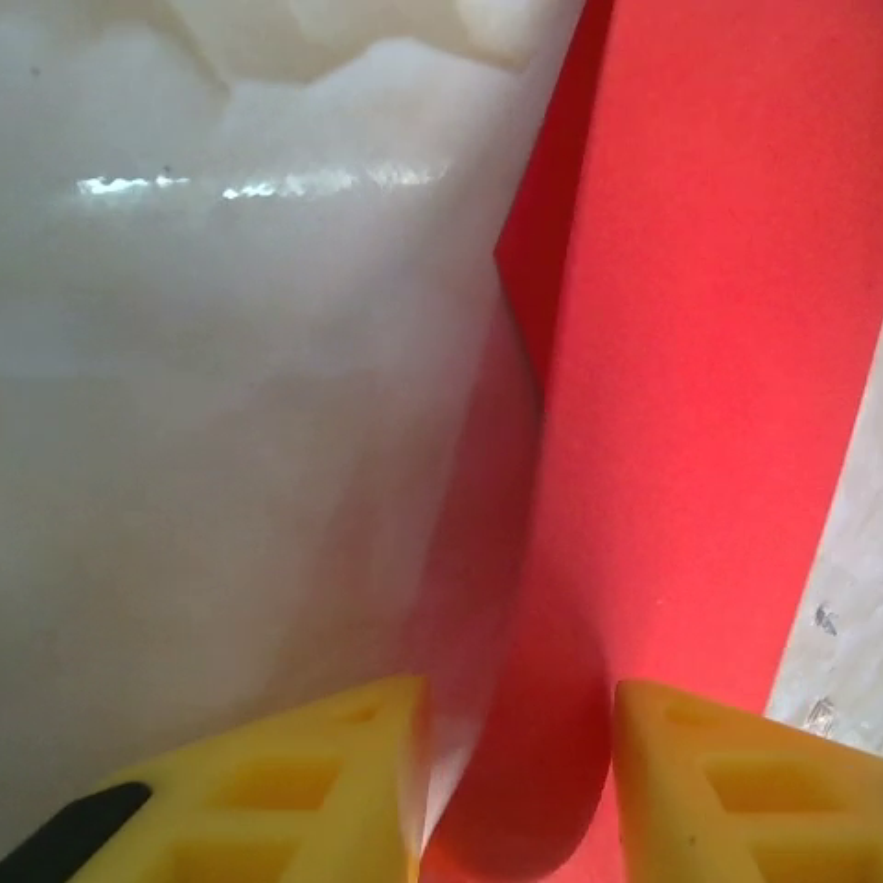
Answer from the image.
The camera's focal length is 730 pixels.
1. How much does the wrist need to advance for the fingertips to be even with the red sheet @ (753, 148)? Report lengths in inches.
2.0 inches.
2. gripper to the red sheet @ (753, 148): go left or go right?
Right.
